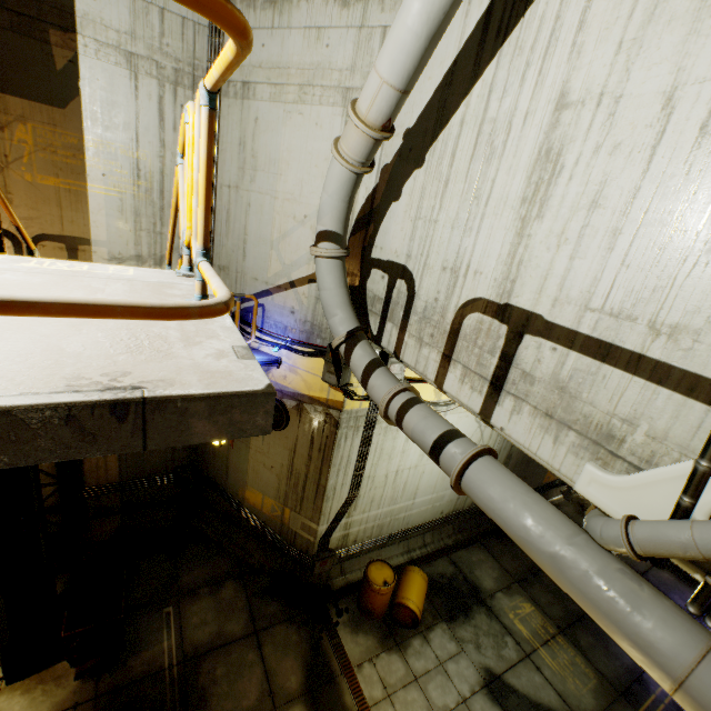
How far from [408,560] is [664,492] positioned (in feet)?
31.5

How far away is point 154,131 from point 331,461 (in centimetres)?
771

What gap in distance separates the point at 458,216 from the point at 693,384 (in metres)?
3.04

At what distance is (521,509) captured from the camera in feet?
10.8

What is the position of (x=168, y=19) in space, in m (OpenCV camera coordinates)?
(-3.41, -6.13, 6.48)

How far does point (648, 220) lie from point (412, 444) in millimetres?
7292

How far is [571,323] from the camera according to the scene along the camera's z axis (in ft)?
11.1

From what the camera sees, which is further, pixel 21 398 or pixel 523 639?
pixel 523 639

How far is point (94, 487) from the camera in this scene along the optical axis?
9180 mm

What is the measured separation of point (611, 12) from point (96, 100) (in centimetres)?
789

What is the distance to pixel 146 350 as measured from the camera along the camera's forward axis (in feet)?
5.55

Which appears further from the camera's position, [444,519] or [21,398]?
[444,519]

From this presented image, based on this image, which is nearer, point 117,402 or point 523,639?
point 117,402

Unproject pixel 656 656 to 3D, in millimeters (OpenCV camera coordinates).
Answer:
(2006, 2006, 2373)

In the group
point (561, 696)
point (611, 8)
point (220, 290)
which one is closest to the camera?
point (220, 290)

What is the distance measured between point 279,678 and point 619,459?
8347mm

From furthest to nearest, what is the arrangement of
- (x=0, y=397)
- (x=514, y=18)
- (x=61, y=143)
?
(x=61, y=143)
(x=514, y=18)
(x=0, y=397)

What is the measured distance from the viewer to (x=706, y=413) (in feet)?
8.45

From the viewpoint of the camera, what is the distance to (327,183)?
5.04m

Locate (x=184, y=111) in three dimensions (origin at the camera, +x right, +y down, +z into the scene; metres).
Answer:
(-1.34, -1.92, 2.79)

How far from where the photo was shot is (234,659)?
7652 millimetres

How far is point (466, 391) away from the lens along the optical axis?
4512 millimetres

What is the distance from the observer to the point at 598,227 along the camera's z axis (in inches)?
125
